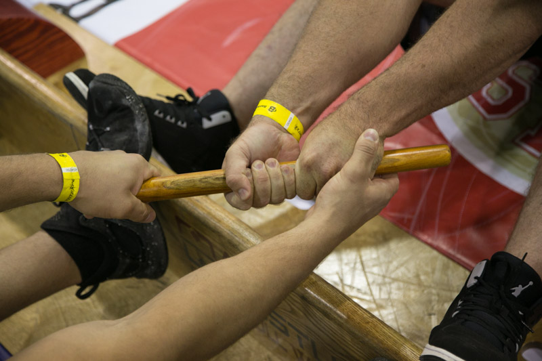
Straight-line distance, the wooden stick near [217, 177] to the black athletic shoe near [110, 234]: 22.5 cm.
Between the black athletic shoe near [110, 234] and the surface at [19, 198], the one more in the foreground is the surface at [19, 198].
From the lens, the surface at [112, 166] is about 107.3 cm away.
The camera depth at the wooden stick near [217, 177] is 109.0 cm.
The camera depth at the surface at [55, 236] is 119.5 cm.
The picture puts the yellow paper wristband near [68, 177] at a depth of 105.3 cm.
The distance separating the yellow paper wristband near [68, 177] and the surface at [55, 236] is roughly 17.6 cm.
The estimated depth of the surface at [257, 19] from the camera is 172.6 cm.
